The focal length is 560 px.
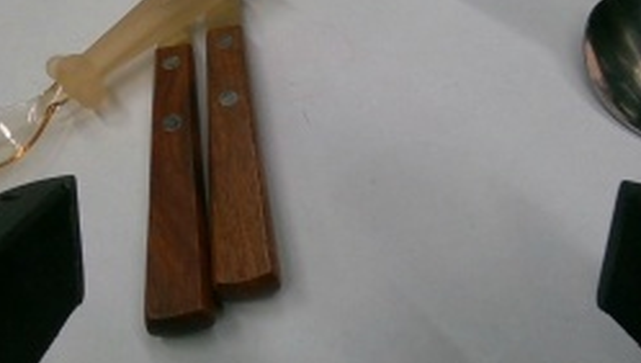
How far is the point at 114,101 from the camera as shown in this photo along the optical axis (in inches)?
7.09

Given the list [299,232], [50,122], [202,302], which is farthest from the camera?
[50,122]

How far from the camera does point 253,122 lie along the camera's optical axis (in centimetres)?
16.1

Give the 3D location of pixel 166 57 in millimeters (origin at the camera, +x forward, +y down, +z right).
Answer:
(179, -41, -51)

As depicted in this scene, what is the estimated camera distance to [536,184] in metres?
0.154

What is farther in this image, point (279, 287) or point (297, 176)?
point (297, 176)

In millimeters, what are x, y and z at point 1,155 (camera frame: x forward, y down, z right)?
(162, -8, -96)

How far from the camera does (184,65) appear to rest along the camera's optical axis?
0.576 feet

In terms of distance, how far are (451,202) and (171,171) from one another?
7.6 centimetres

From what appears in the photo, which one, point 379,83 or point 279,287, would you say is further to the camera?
point 379,83

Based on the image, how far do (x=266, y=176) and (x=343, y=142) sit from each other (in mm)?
25

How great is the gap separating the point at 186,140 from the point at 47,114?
0.051m

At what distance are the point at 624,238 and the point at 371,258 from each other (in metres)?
0.064

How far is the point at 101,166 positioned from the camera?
6.48 inches

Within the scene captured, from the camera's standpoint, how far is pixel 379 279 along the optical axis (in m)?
0.140

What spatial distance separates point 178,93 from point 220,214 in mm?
47

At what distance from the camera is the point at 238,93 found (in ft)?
0.541

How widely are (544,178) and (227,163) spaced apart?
86mm

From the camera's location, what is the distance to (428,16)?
0.197m

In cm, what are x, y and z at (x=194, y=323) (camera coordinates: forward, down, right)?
(13.0, 3.3, -2.9)

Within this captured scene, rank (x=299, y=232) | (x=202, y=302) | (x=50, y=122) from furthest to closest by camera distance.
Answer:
(x=50, y=122) → (x=299, y=232) → (x=202, y=302)

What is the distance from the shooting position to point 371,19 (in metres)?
0.198

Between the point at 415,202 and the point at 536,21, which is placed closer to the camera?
the point at 415,202
